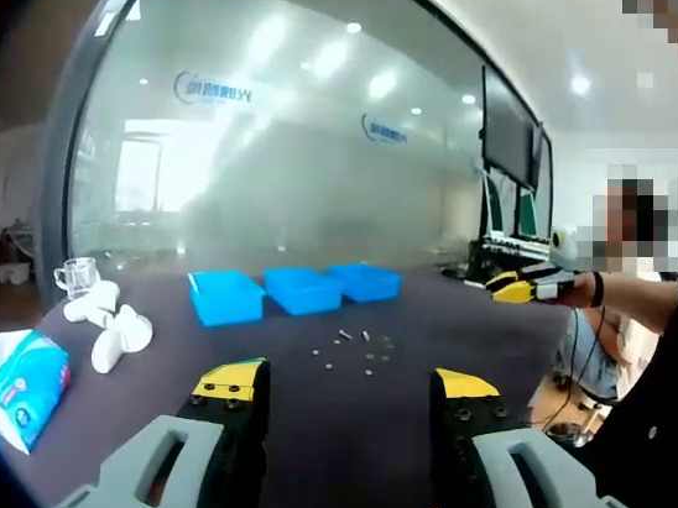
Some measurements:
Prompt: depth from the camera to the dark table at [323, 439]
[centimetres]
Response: Estimated at 18.6 cm.

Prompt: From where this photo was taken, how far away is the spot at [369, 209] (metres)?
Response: 0.941 m, roughly.

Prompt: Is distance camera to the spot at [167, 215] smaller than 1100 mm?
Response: Yes

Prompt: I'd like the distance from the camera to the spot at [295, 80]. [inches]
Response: Depth: 27.2 in.

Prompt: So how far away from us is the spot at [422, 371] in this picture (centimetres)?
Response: It's roughly 29.9 cm from the lens.

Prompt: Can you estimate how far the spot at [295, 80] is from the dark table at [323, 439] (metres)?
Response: Estimated: 0.875 m.

